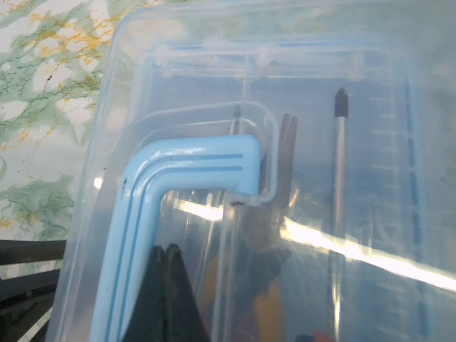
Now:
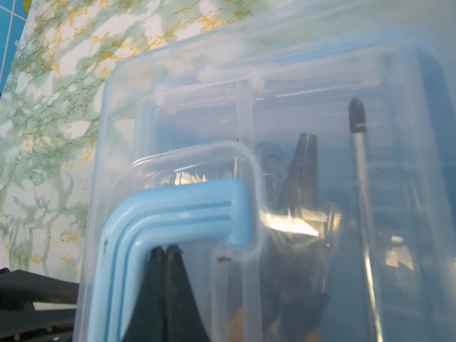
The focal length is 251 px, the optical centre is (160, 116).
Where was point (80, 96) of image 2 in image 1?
[16, 75]
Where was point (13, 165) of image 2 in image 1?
out of view
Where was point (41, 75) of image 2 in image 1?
out of view
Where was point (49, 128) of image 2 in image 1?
out of view
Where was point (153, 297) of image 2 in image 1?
on the gripper
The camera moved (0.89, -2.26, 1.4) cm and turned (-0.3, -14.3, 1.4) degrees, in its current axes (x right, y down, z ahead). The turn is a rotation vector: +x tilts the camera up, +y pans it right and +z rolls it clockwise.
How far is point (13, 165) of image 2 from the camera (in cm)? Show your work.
Same point in image 1: out of view, so can't triangulate
Depth by eye ≈ 41.2 cm
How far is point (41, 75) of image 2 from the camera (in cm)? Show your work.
Same point in image 1: out of view, so can't triangulate
Depth by eye ≈ 43.6 cm
